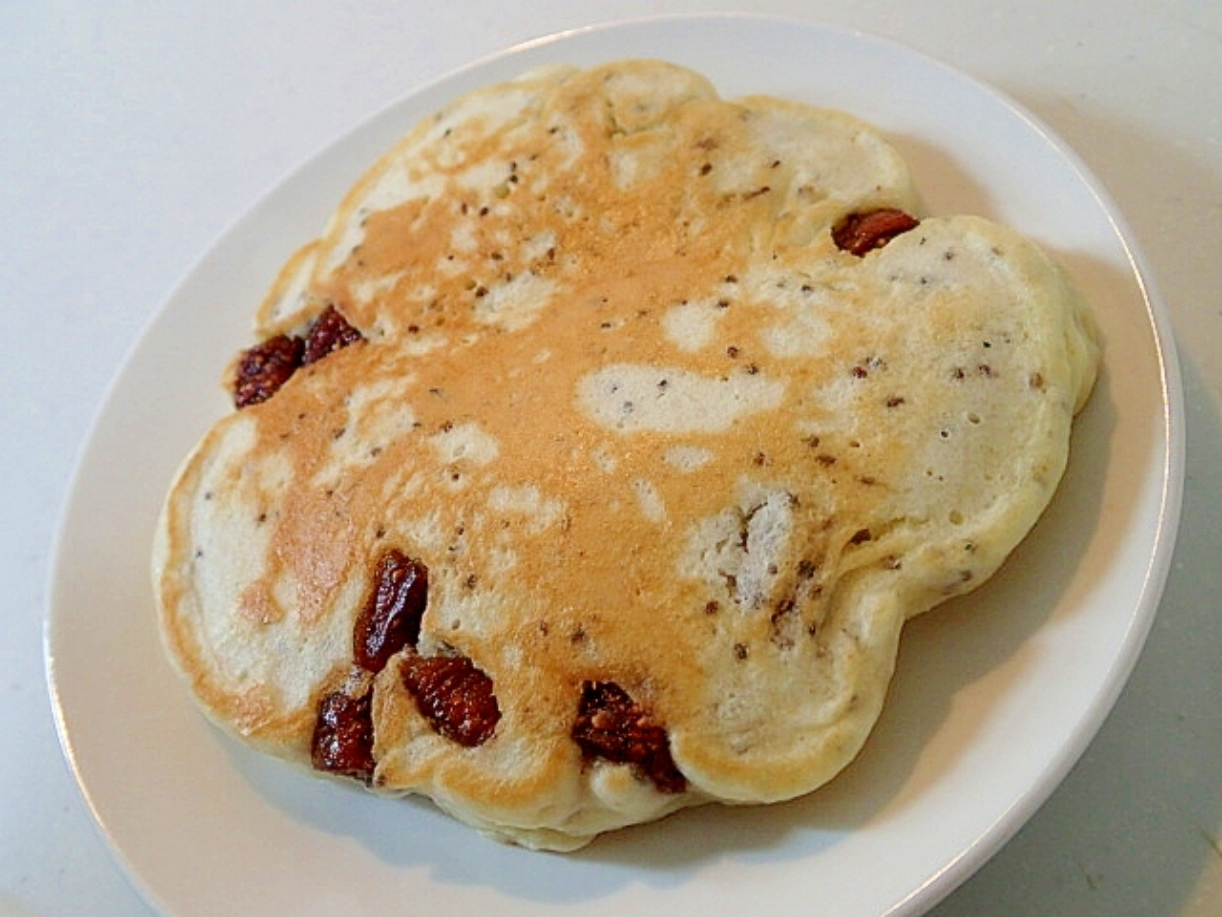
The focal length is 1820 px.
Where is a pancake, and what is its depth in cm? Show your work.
Pixel: (611, 459)
Edges: (168, 650), (1047, 260)
Apparent size = √((1047 − 168)² + (650 − 260)²) = 962 px
Actual size ≈ 15.4 cm
Depth = focal length × actual size / apparent size = 1820 × 15.4 / 962 = 29.1 cm
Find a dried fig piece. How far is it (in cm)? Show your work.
Pixel: (390, 610)
Edges: (369, 669), (409, 558)
Apparent size = √((409 − 369)² + (669 − 558)²) = 118 px
Actual size ≈ 1.9 cm
Depth = focal length × actual size / apparent size = 1820 × 1.9 / 118 = 29.3 cm
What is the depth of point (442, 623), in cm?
28.6
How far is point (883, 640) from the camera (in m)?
0.27
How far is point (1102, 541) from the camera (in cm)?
27.4
